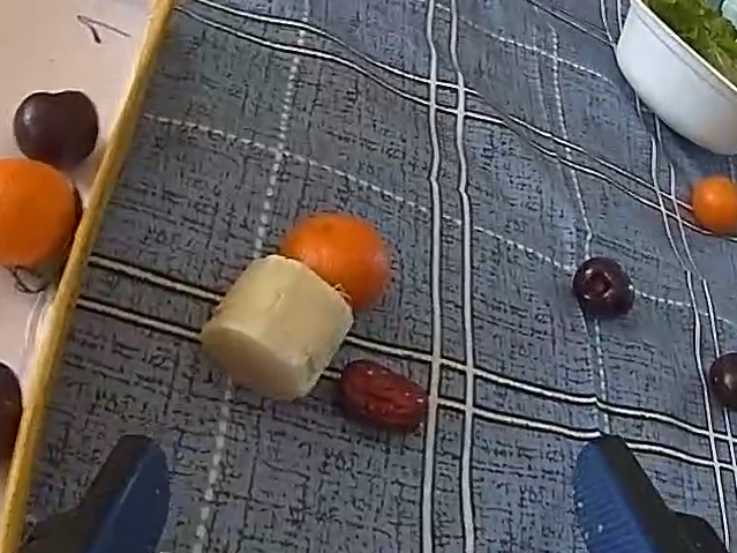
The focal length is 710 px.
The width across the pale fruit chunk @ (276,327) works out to 4 cm.
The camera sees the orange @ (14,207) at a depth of 18 cm.
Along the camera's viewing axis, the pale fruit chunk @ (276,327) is 20 cm out.
